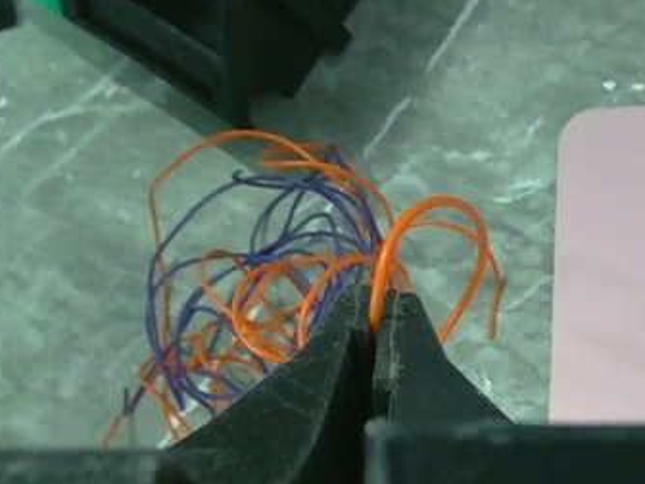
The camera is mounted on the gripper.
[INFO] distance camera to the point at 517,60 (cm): 32.2
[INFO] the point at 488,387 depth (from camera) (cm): 29.4
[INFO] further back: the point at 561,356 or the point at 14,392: point at 14,392
